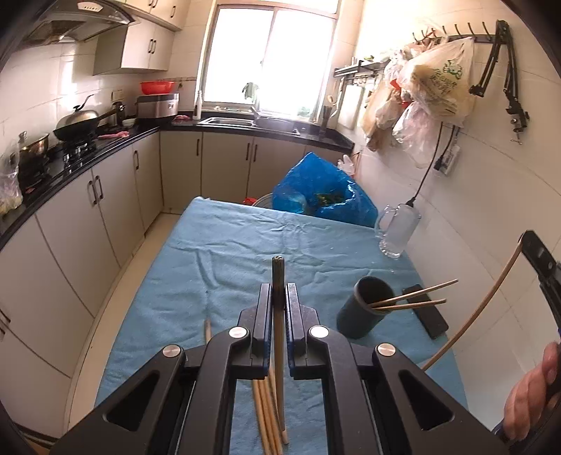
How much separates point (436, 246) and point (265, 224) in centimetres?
58.5

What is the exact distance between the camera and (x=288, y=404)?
0.805 ft

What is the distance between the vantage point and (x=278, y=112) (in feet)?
5.958

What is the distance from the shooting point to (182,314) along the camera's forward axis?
333mm

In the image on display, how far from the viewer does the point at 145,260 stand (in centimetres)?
127.7

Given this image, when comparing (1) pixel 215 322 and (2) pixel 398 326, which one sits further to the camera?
(2) pixel 398 326

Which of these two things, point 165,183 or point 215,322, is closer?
point 215,322

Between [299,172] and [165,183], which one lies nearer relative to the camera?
[299,172]

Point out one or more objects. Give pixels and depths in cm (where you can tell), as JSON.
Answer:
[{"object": "dark cup-shaped holder", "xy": [363, 310], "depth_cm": 31.1}, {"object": "blue tablecloth", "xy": [217, 266], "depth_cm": 44.3}, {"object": "dark-tipped wooden chopstick", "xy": [278, 315], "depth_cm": 11.3}, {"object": "blue plastic bag", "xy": [322, 196], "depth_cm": 94.9}, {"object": "glass mug", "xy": [398, 231]}]

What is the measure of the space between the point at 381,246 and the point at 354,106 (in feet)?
4.044

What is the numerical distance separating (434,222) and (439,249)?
0.332 ft

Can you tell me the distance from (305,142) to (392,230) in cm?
106.2

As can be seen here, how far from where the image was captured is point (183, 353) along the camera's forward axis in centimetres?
6.6

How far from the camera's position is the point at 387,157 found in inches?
37.84

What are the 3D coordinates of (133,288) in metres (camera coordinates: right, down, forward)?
(-0.896, 0.333, 1.078)

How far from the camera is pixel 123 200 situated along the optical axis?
1.047 metres

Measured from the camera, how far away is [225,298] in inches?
15.14

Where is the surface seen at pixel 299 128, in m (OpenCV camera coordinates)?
(0.180, -0.912, 1.702)
